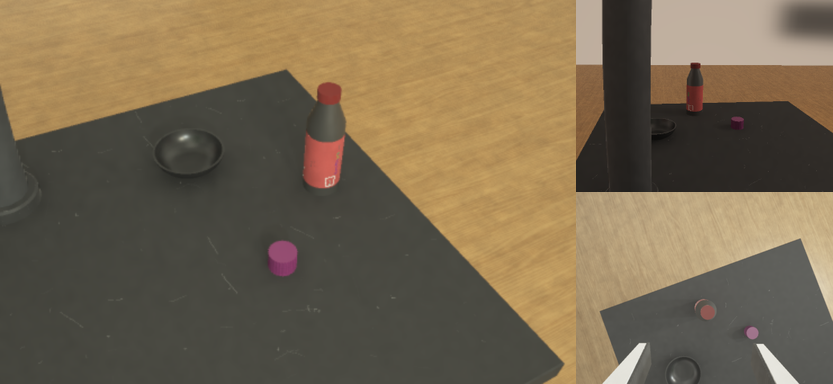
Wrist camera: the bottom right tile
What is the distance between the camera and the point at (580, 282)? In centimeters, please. I'd estimate 119.7 cm.
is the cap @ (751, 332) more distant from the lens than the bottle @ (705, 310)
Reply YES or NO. YES
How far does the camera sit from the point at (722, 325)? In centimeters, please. Around 53.3 cm.
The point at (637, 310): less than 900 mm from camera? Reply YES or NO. YES
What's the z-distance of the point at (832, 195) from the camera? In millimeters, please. Close to 1350 mm.
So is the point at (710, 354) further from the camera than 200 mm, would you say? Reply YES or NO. YES
